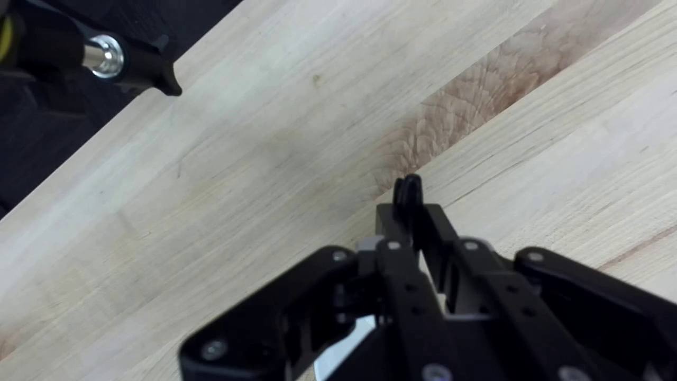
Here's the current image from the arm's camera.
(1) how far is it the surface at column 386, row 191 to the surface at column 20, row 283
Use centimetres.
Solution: 38.0 centimetres
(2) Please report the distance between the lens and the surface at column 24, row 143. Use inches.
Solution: 54.3 inches
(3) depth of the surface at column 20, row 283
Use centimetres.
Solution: 39.2 centimetres
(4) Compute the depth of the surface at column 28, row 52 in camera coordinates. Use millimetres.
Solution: 142 millimetres
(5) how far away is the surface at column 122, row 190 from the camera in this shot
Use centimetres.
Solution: 35.8 centimetres
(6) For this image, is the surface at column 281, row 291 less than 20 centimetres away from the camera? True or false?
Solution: true
